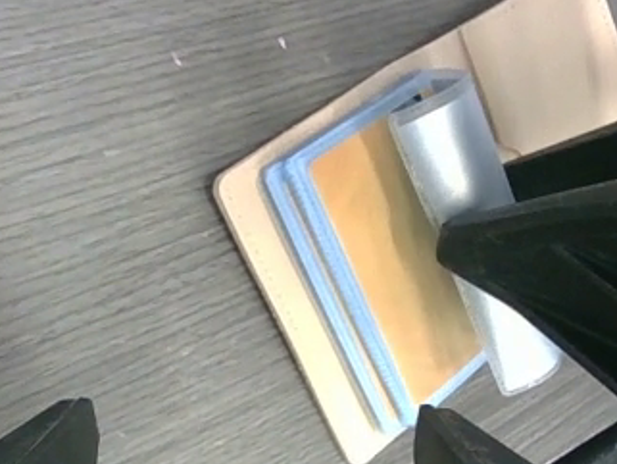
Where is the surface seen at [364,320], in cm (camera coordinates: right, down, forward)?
(1.7, 2.7, 25.0)

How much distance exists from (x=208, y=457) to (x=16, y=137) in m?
0.10

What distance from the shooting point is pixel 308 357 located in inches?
9.78

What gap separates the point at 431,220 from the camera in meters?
0.26

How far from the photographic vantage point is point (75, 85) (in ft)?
0.70

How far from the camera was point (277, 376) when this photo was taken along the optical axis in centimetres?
24.7

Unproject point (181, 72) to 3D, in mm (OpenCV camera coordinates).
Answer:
(-35, -43, 230)

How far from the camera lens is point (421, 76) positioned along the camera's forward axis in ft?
0.86

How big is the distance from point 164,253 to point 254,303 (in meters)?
0.03

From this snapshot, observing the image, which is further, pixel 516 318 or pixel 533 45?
pixel 533 45

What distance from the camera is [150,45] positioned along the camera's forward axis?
0.23 m

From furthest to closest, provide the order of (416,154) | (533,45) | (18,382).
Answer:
(533,45) → (416,154) → (18,382)

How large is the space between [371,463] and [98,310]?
10.7 cm

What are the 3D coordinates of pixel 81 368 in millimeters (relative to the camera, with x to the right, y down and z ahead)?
(-60, 36, 213)

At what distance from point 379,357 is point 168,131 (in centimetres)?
9.2

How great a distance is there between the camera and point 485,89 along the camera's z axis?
28.6 centimetres

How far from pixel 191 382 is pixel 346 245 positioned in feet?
0.20

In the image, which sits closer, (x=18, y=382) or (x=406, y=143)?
(x=18, y=382)

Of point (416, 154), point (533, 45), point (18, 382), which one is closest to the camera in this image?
point (18, 382)

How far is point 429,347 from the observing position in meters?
0.26

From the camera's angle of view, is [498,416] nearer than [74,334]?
No

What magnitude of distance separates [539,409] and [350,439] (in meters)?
0.09

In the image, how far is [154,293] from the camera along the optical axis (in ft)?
0.74
